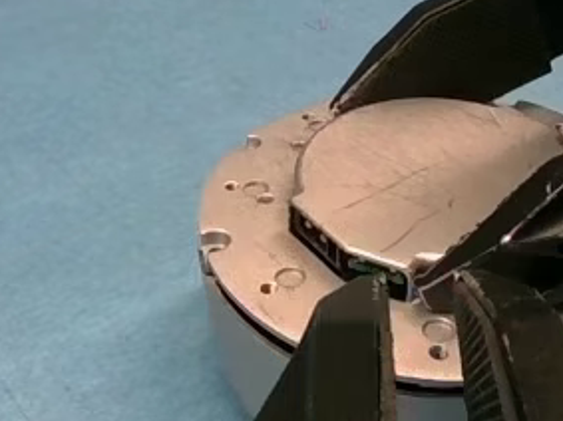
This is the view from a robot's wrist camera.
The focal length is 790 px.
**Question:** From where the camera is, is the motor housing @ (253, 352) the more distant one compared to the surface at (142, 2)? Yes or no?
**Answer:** No

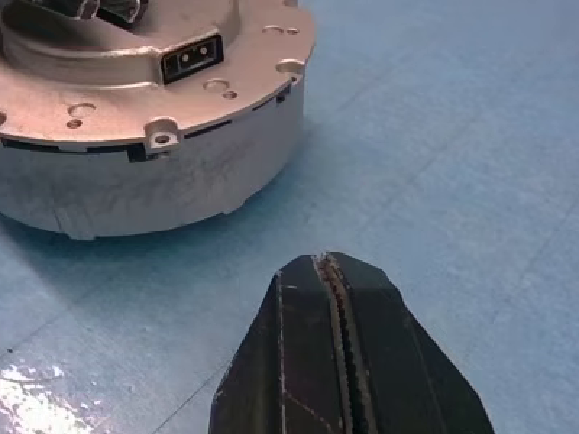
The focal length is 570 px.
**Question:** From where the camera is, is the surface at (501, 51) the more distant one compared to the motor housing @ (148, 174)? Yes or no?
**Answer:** Yes

